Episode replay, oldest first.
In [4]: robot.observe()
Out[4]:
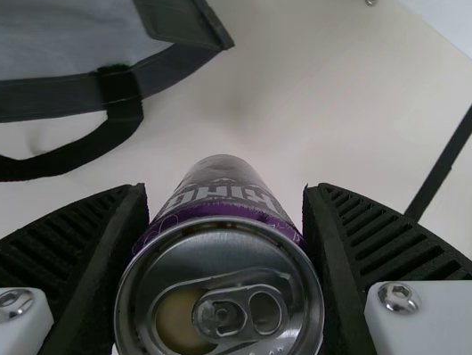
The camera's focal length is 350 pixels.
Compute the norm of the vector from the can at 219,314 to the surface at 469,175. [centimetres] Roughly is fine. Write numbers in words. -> Thirty-nine centimetres
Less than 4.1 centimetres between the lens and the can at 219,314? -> Nope
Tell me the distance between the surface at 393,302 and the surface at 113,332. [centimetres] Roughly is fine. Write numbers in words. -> Seven centimetres
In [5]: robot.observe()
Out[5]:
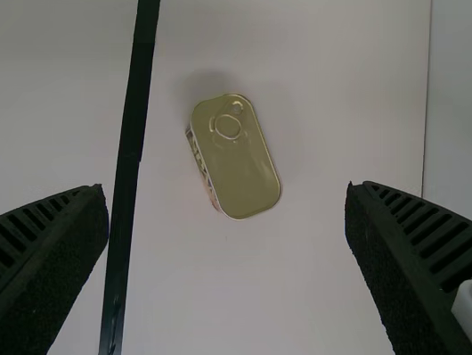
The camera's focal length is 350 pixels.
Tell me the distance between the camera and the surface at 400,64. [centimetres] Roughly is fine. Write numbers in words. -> Thirty-eight centimetres
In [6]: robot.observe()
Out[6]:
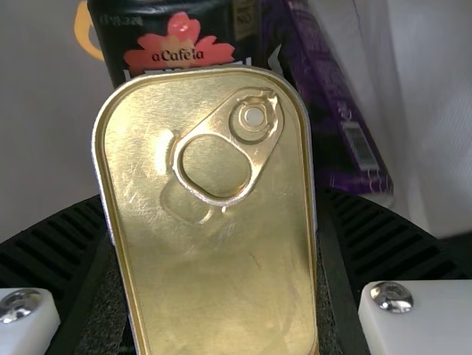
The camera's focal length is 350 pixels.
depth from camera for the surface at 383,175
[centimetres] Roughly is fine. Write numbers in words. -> Sixteen centimetres
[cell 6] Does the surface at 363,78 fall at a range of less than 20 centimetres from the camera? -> Nope
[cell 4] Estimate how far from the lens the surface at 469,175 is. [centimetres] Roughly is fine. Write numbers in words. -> Thirty-seven centimetres
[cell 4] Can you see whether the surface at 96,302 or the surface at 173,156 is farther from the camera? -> The surface at 173,156
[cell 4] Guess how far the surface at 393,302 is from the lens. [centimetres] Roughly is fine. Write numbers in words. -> Six centimetres
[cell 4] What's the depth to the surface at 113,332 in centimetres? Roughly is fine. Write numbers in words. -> Nine centimetres
